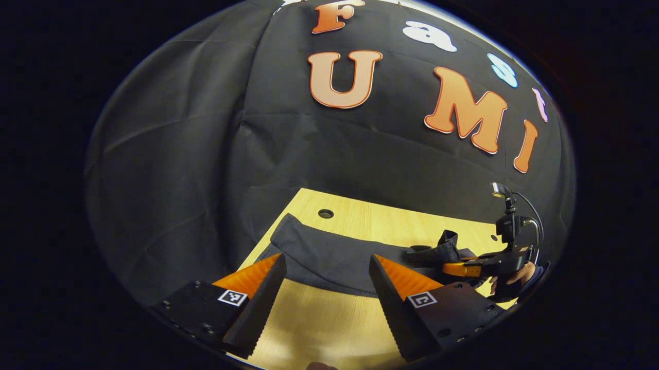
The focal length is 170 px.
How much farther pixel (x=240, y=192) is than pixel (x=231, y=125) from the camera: 18.5 cm.
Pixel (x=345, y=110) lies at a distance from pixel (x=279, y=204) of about 62.8 cm.
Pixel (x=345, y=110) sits 55.5 cm from the camera.
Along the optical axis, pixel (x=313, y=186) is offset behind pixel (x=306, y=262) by 41.7 cm.
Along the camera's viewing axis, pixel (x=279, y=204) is 86.4 cm out.
